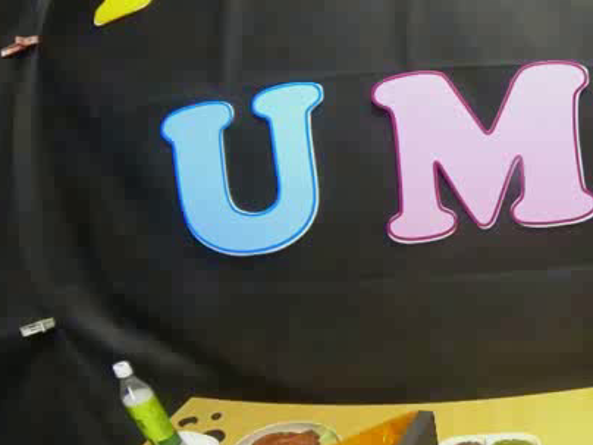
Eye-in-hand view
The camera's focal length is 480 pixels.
### If I'm looking through this camera, how far away is the spot at pixel 488,275? Report lengths in cm. Tell me briefly.
About 73.1 centimeters from the camera.

### please estimate depth for the spot at pixel 383,176
Report lengths in cm. Answer in a sentence.
That's 76.3 centimeters.

### dist the spot at pixel 380,191 to the spot at pixel 383,176? Report lengths in cm. Tell me briefly.
approx 2.7 centimeters

### How far does the spot at pixel 461,304 lie from the point of view of this shot? Report lengths in cm. Tell me briefly.
75.6 centimeters.

### What is the distance between the camera and the spot at pixel 399,290? Report lengths in cm. Tell me briefly.
78.9 centimeters or so.

### depth of the spot at pixel 264,127
Report lengths in cm. Answer in a sentence.
It's about 82.5 centimeters away.

